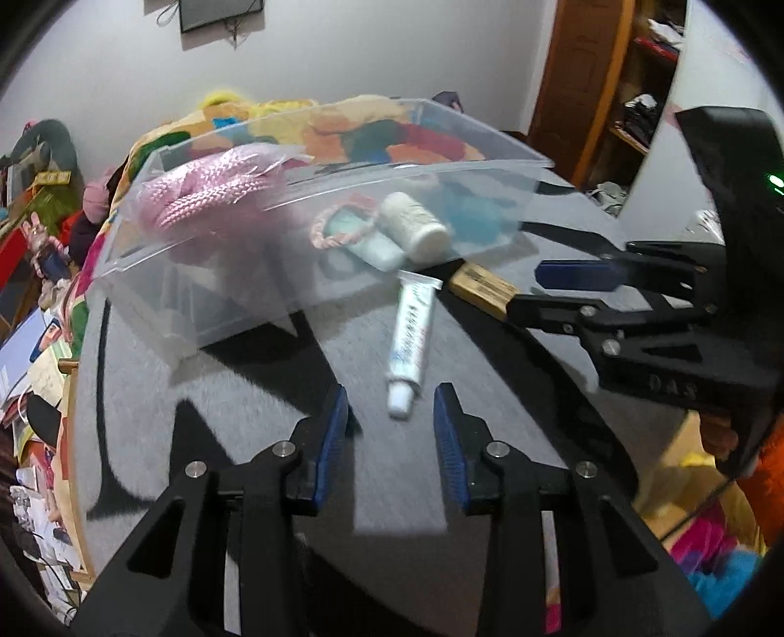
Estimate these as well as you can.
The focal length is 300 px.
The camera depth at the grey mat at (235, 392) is 5in.
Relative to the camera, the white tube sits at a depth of 6in.
